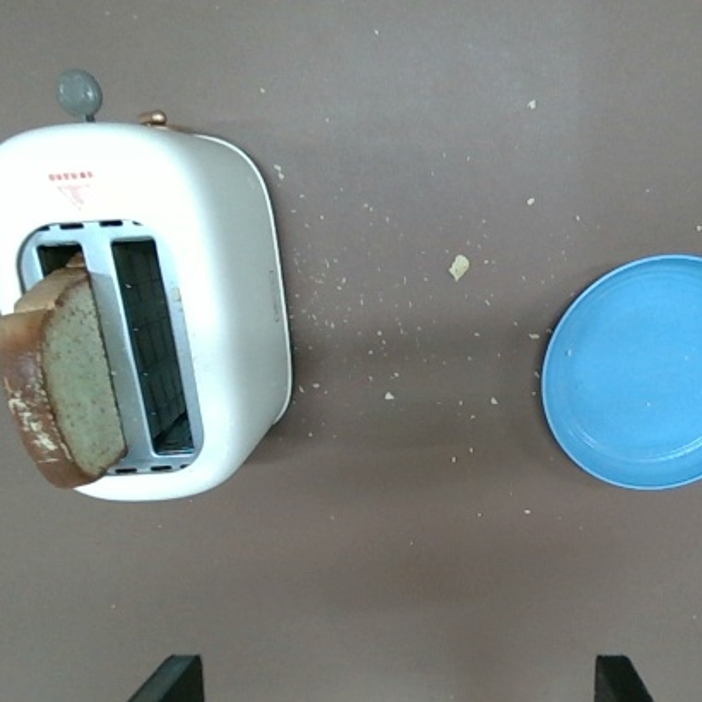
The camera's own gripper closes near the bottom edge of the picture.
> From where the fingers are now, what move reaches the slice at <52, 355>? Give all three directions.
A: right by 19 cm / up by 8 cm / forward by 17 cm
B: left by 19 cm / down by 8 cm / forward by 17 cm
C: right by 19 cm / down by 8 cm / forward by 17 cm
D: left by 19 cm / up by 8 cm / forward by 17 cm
D
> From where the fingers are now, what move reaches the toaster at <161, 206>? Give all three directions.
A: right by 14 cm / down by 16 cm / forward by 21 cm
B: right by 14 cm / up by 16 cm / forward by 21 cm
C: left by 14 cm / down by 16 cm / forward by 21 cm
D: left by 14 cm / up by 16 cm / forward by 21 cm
D
